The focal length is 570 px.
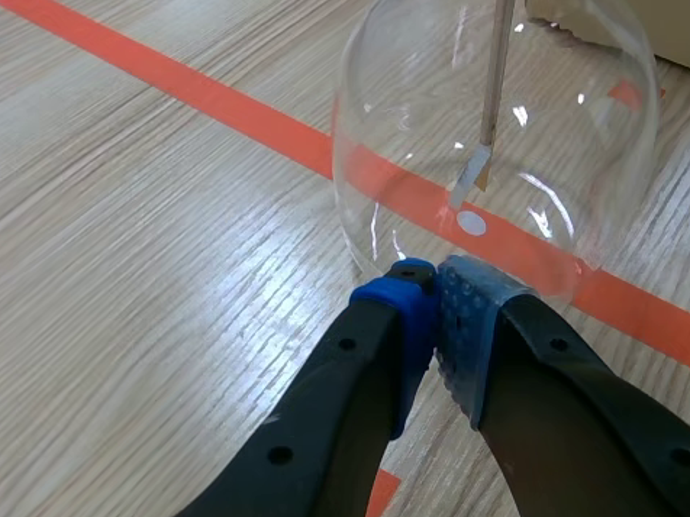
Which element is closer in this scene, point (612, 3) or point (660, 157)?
point (660, 157)

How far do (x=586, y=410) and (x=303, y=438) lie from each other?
43 mm

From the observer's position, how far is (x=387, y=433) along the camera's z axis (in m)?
0.120

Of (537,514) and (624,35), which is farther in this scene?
(624,35)

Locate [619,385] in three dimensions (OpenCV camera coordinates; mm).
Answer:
(44, 20, 87)

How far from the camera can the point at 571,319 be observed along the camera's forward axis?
0.184m

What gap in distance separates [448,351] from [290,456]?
6.8 centimetres

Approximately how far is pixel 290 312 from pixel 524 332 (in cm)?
10.4

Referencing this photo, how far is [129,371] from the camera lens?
0.186 meters

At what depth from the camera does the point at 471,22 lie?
0.401ft

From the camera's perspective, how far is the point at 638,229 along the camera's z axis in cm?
20.4

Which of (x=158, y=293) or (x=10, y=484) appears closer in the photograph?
(x=10, y=484)

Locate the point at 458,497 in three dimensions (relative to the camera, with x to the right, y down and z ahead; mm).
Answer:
(31, 66, 154)

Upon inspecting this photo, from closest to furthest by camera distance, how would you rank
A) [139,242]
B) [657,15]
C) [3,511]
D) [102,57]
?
[3,511]
[139,242]
[657,15]
[102,57]

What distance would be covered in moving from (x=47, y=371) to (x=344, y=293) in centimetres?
9.8

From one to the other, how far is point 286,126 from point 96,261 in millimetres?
94

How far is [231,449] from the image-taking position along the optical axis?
0.168m

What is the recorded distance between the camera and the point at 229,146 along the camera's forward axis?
24.4 cm

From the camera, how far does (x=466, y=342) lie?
0.126 m

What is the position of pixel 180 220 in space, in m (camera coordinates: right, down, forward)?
(-0.062, -0.014, 0.221)

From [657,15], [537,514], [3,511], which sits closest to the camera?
[537,514]

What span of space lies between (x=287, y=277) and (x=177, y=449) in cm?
6.6

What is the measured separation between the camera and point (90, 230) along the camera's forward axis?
0.222 metres
